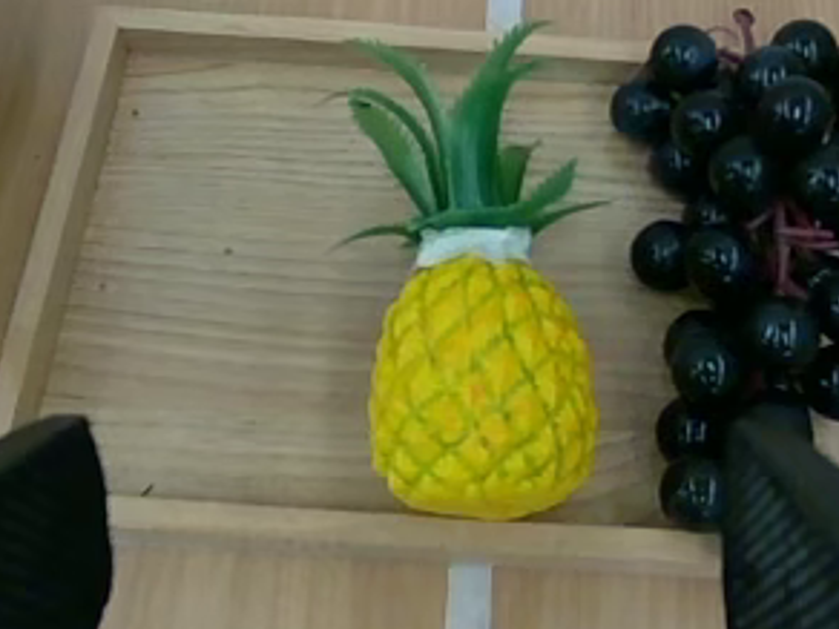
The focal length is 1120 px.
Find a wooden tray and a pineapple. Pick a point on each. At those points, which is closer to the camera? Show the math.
Wooden tray: at (196, 314), depth ≈ 32.8 cm
Pineapple: at (484, 397), depth ≈ 26.1 cm
Comparison: 26.1 < 32.8
Closer to the camera: pineapple
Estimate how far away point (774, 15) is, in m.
0.39
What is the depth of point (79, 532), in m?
0.11
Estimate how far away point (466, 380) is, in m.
0.26
